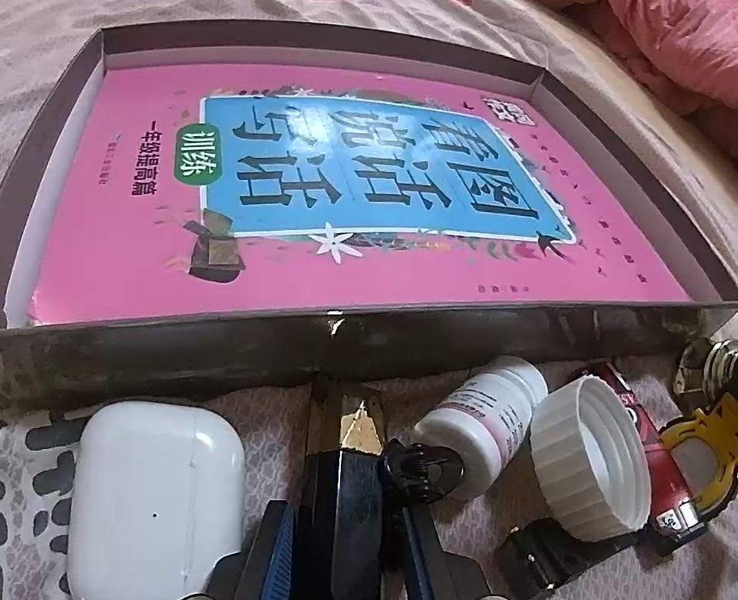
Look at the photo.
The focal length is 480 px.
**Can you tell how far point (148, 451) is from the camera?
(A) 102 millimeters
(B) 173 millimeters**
(A) 102 millimeters

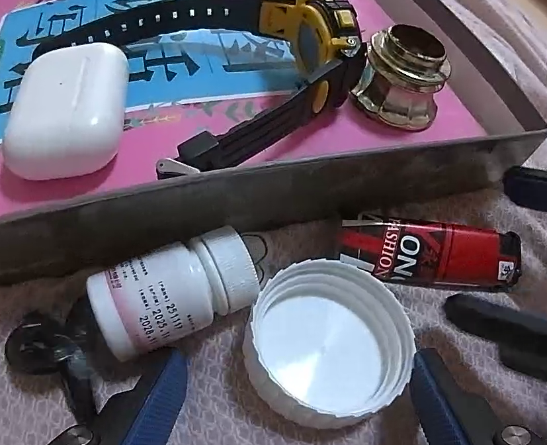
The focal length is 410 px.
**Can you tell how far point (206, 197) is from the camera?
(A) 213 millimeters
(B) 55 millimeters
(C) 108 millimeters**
(C) 108 millimeters

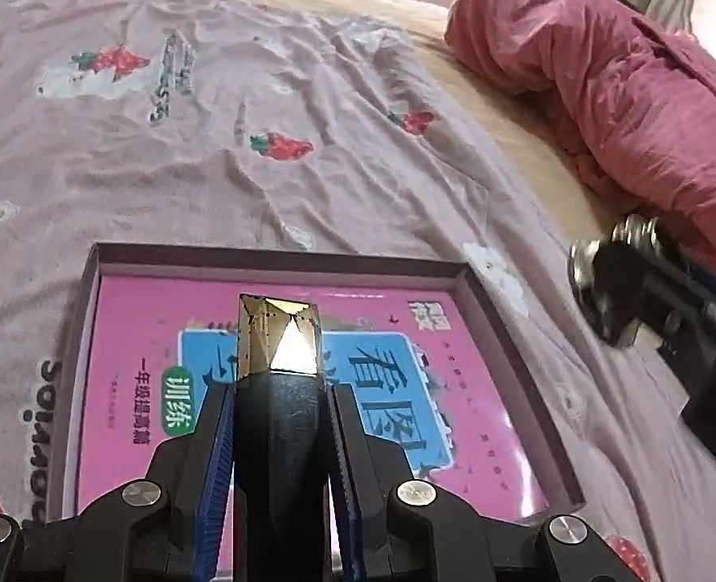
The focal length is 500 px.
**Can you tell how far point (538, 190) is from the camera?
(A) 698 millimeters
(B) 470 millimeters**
(A) 698 millimeters

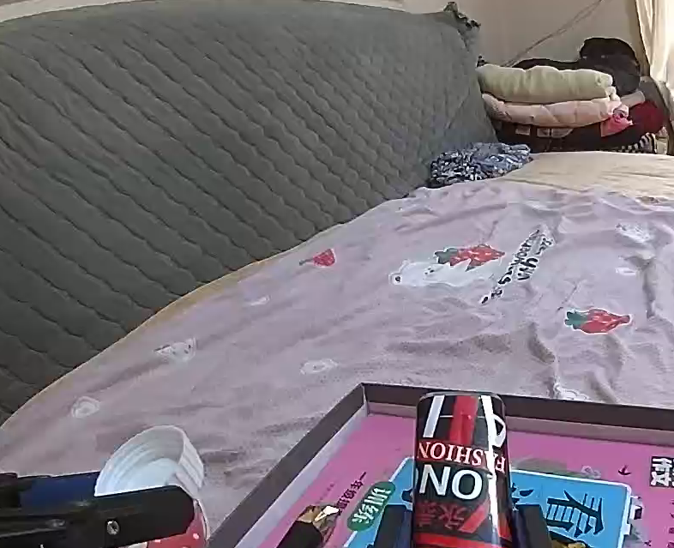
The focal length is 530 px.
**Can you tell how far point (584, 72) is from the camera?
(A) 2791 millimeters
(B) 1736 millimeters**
(B) 1736 millimeters

